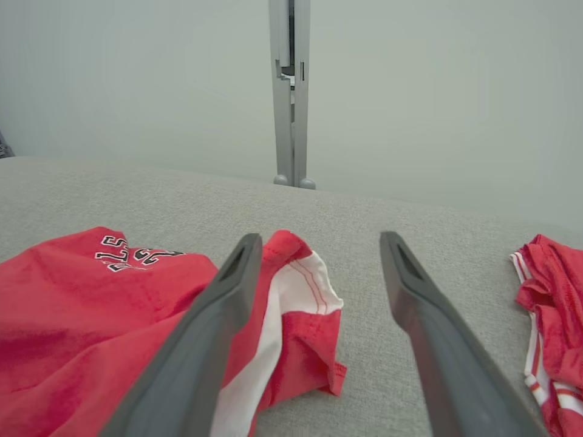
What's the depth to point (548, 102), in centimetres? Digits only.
51.4
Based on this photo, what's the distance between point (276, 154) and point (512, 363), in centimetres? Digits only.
63.2
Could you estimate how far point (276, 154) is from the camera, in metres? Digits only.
0.746
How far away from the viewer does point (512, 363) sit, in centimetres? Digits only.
20.8
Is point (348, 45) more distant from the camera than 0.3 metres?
Yes
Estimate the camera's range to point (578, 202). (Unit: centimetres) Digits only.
58.8
